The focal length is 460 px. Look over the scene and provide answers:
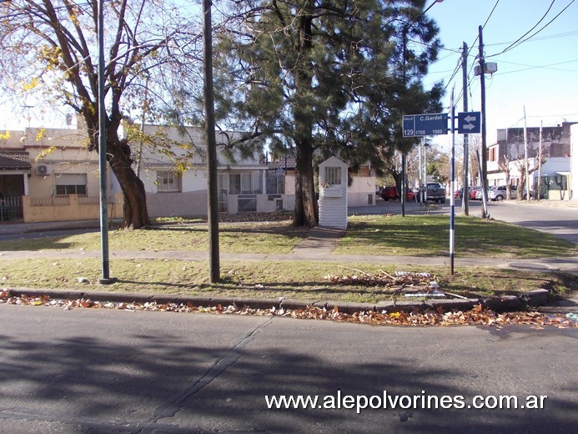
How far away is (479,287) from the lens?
26.2 feet

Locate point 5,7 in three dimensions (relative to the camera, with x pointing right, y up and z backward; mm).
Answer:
(-8010, 5925, -13117)

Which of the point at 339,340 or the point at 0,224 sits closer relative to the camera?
the point at 339,340

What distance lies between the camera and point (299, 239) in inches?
555

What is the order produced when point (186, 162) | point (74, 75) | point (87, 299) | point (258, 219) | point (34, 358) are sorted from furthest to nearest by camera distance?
point (258, 219), point (186, 162), point (74, 75), point (87, 299), point (34, 358)

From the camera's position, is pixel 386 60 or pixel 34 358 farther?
pixel 386 60

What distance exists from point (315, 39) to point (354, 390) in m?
12.8

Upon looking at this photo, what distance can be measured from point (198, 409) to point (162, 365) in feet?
4.07

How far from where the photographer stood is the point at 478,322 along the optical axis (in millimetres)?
6695

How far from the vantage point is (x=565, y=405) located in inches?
159

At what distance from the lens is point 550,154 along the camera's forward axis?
203 ft

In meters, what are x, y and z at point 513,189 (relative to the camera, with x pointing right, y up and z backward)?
(24.49, 2.96, -50.69)

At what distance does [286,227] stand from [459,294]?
9.25 metres

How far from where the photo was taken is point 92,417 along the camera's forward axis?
394 centimetres

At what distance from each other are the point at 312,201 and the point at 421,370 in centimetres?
1155

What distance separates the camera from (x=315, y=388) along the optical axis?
4.46m

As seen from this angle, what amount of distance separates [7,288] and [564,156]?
63.8 metres

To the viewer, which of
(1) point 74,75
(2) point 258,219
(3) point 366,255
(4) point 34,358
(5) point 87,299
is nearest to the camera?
(4) point 34,358

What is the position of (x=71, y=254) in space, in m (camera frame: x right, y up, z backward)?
(-5.95, -1.04, -12.70)

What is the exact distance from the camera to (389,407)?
409cm

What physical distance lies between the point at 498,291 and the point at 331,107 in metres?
7.35

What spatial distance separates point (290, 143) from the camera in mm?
14398

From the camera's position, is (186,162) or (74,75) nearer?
(74,75)
